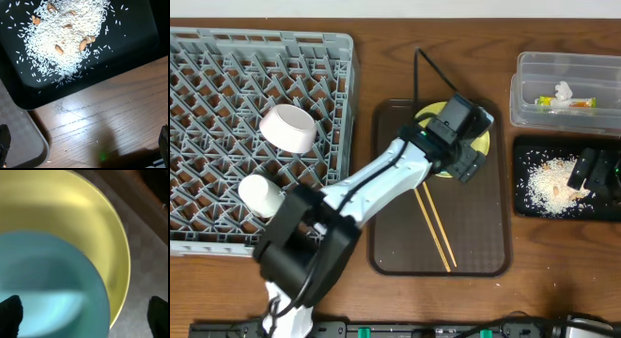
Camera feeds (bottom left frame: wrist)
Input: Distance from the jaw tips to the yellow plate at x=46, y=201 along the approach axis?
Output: 96 mm
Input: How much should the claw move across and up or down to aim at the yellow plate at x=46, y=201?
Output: left by 36 mm and up by 41 mm
